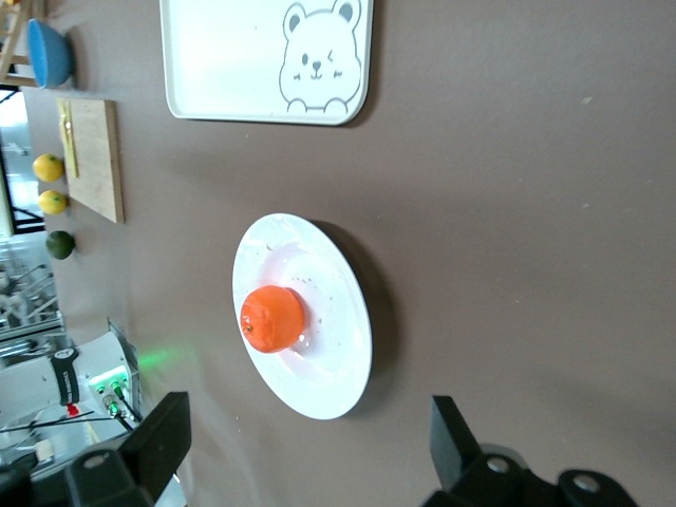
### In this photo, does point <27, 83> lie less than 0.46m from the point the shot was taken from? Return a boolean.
false

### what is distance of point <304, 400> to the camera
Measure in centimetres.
46.8cm

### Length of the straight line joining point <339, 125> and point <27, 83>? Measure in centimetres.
107.8cm

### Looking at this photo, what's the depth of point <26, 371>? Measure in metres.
0.862m

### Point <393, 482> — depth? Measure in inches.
16.6in

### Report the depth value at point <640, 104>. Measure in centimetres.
22.9cm

